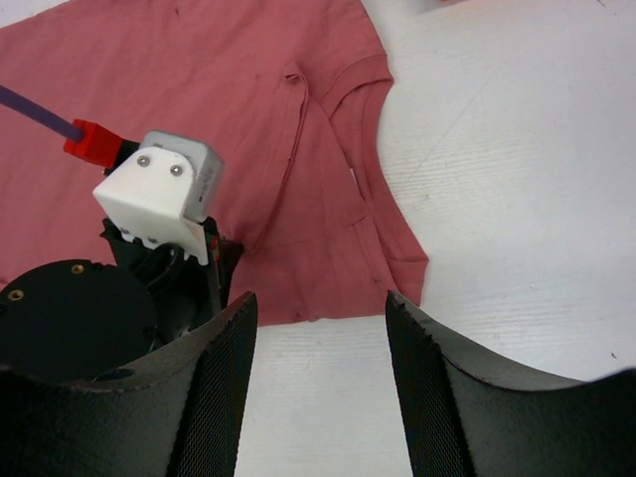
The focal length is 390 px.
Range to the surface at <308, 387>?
Estimated at 37.4 centimeters.
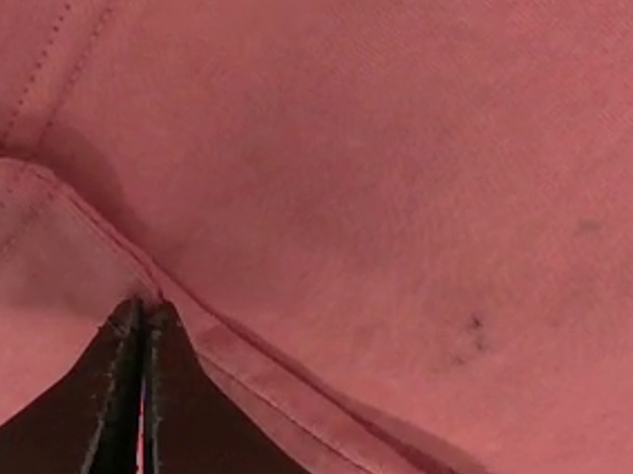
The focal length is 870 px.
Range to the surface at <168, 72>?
Estimated at 13.3 centimeters.
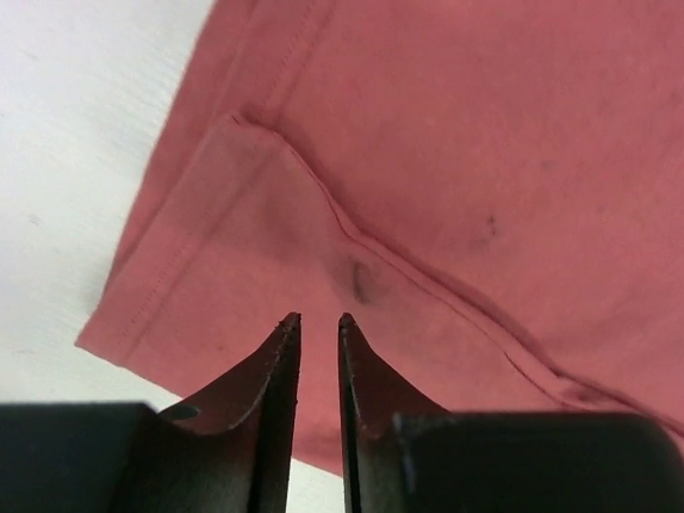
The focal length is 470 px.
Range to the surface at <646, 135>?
Estimated at 14.4 centimeters.
